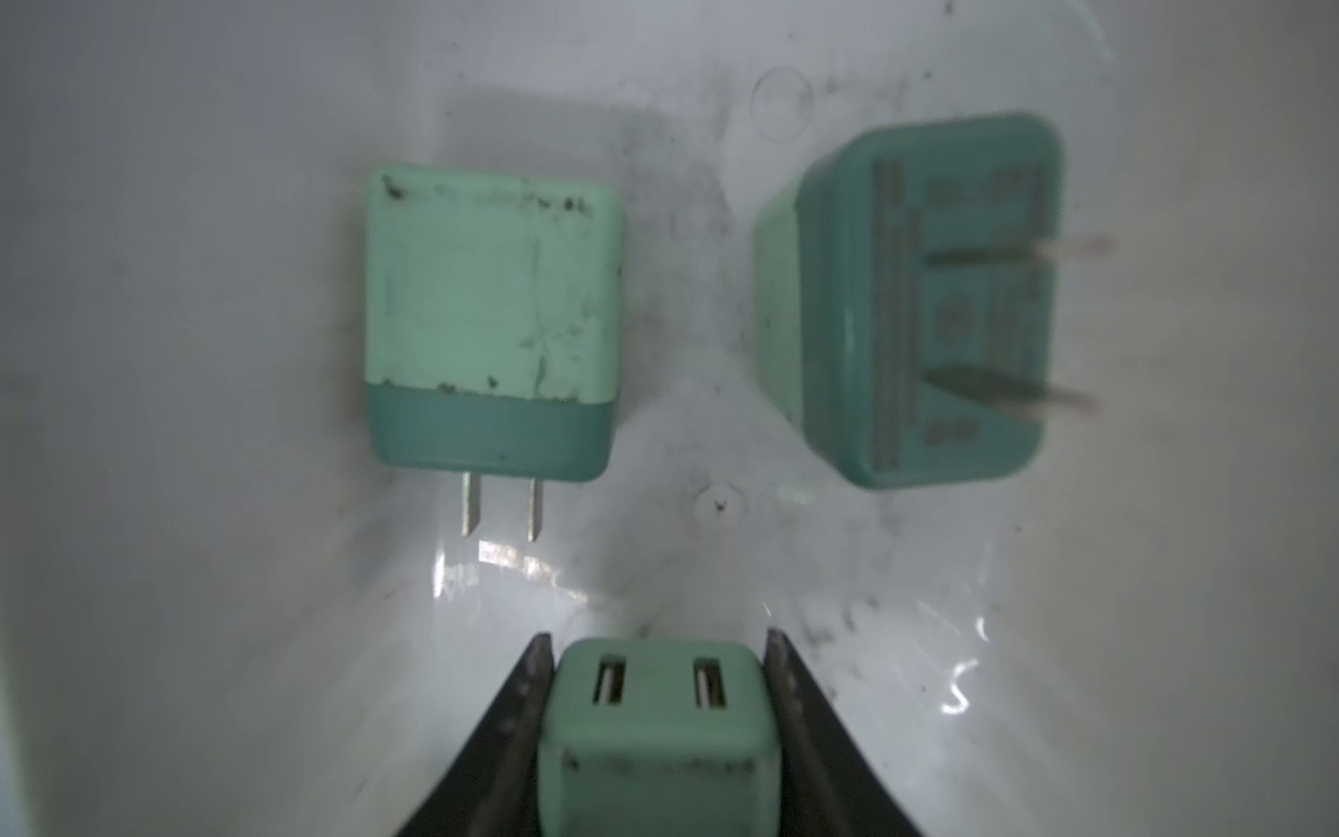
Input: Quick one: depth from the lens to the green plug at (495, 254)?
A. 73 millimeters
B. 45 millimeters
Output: A. 73 millimeters
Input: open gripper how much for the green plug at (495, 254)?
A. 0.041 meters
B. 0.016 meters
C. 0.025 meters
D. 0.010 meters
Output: A. 0.041 meters
